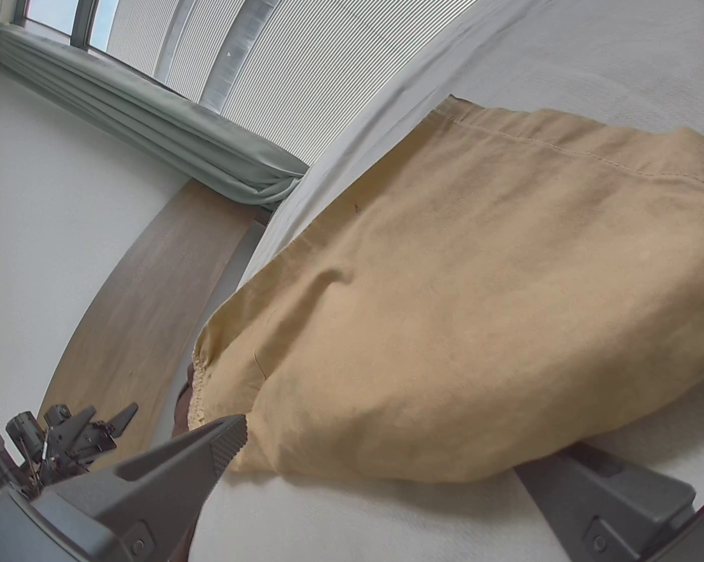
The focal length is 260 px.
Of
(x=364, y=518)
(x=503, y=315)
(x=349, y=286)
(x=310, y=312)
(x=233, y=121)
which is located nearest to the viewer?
(x=503, y=315)

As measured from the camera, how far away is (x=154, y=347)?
772mm

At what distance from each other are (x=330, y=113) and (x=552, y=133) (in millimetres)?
1144

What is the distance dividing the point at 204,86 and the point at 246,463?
1390mm

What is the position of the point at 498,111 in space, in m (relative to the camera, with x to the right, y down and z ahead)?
(0.092, -0.109, 0.134)

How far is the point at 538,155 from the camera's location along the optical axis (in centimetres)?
8.7

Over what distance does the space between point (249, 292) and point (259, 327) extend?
0.217ft

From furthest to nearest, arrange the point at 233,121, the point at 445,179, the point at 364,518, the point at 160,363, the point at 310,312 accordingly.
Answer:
the point at 233,121 → the point at 160,363 → the point at 310,312 → the point at 445,179 → the point at 364,518

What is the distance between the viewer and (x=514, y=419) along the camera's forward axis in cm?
4.7

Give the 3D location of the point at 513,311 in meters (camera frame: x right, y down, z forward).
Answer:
(0.042, 0.008, 0.061)

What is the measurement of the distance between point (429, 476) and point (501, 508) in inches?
0.98

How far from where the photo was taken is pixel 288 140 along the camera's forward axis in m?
1.12

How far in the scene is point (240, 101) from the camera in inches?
38.77

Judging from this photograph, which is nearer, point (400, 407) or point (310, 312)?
point (400, 407)

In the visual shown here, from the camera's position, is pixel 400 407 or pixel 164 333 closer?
pixel 400 407

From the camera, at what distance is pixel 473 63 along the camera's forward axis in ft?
0.74

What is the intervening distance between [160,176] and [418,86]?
4.283 feet

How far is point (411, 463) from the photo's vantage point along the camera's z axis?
0.218 feet

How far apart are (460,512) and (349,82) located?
3.970 feet

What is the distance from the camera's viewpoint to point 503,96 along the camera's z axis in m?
0.15

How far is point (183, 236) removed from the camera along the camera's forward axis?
3.335 feet

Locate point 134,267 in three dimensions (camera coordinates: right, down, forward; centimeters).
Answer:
(-83.9, -5.6, 84.3)

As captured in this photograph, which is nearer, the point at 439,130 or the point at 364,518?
the point at 364,518
